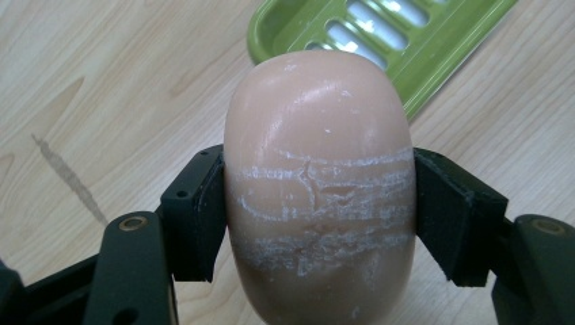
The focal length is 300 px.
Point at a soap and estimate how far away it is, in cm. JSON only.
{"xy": [320, 169], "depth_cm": 6.7}
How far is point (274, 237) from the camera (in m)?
0.071
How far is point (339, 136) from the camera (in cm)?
6.7
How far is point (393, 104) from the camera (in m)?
0.074
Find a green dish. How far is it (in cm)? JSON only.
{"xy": [418, 37], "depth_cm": 16.1}
